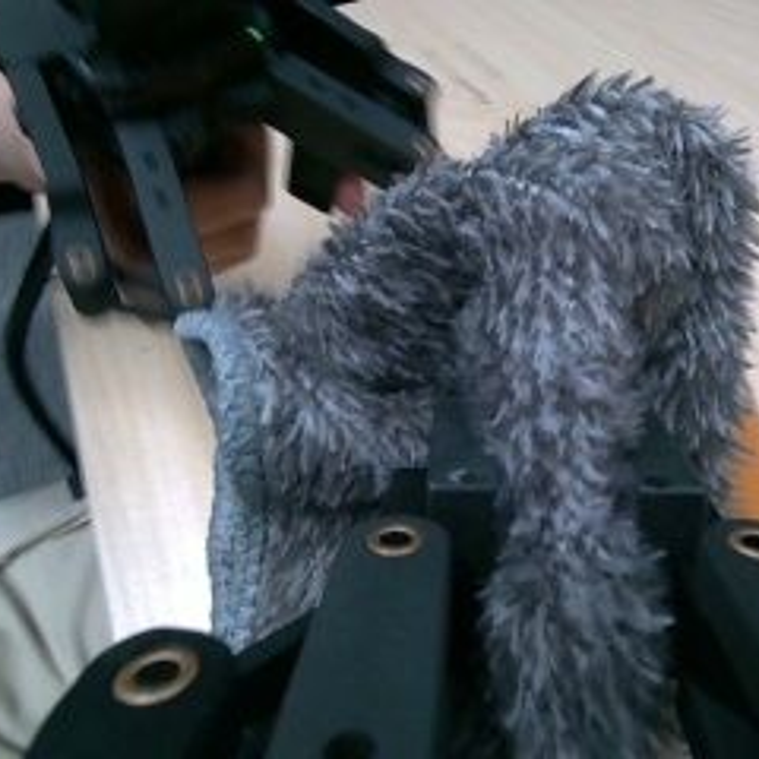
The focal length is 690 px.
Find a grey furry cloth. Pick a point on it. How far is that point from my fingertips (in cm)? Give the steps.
Where the fingertips would meet: at (521, 419), depth ≈ 11.2 cm
Grey furry cloth: at (536, 283), depth ≈ 8.3 cm
Forward = object depth − fingertip depth = 8.3 − 11.2 = -2.9 cm
Right of the fingertips ≈ 0.0 cm
Down from the fingertips ≈ -1.8 cm
Distance = √(forward² + right² + down²) = √((-2.9)² + 0.0² + (-1.8)²) = 3.4 cm
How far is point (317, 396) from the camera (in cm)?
9.3
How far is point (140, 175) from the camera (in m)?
0.15
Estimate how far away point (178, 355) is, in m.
0.29
